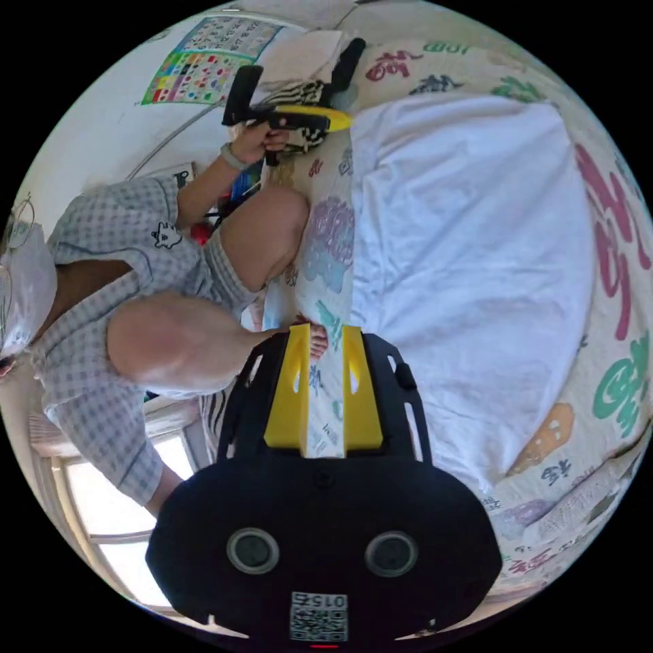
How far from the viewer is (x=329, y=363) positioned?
0.440 metres
